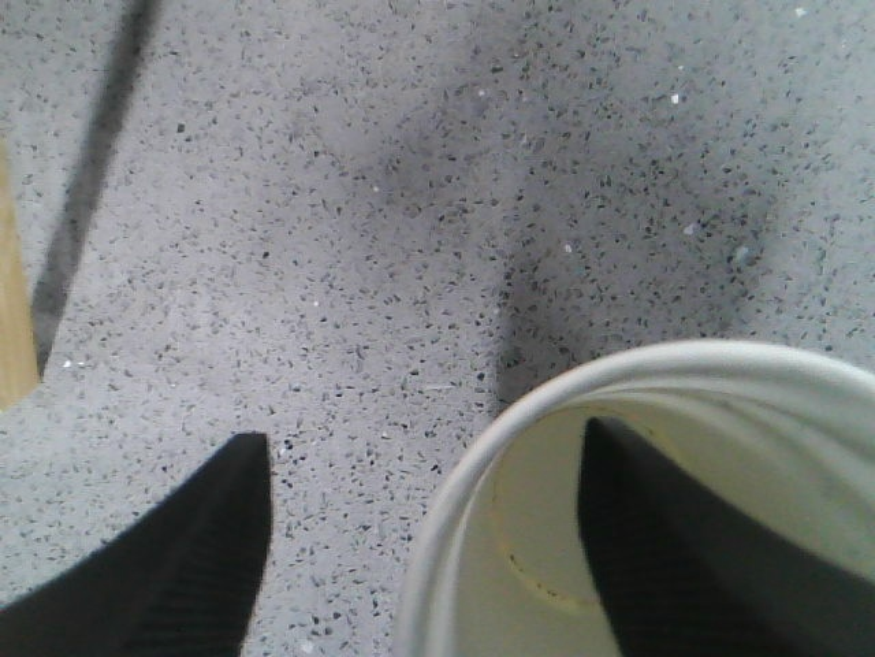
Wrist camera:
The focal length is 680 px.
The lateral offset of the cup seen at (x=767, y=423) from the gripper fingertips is three inches to the right.
